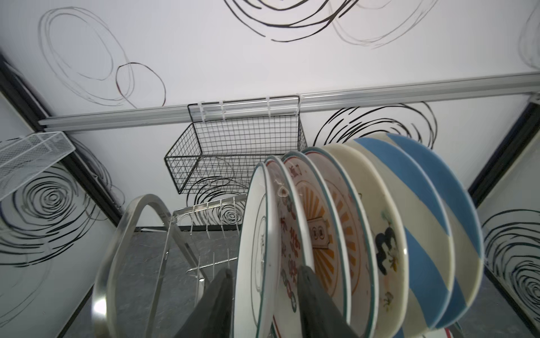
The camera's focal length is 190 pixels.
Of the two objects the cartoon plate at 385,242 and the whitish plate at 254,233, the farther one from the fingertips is the whitish plate.
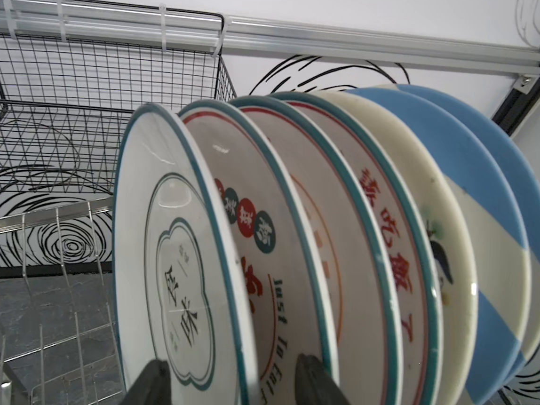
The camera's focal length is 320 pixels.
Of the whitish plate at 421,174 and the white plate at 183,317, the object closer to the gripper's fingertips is the white plate.
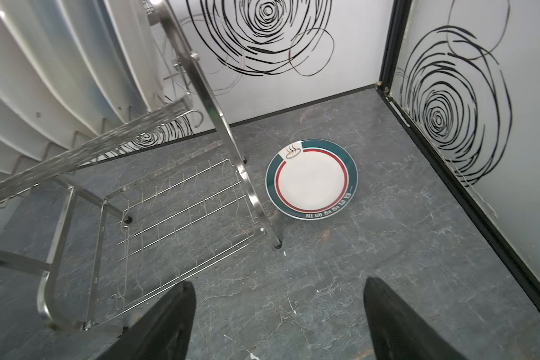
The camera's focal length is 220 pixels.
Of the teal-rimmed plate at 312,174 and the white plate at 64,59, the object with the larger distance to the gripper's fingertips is the teal-rimmed plate.
